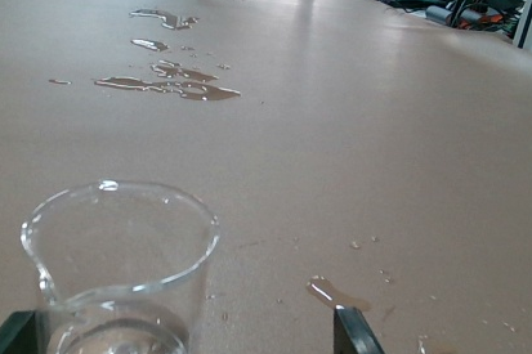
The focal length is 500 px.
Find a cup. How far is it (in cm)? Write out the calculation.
Pixel: (120, 250)
Edges: (37, 310), (201, 310)
Span in the image = 201 - 37 = 164 px
Actual span ≈ 5.1 cm
Depth = focal length · actual span / span in the image = 500 · 5.1 / 164 = 15.5 cm
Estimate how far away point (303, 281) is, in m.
0.20
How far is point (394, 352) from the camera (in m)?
0.16
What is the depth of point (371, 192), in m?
0.26
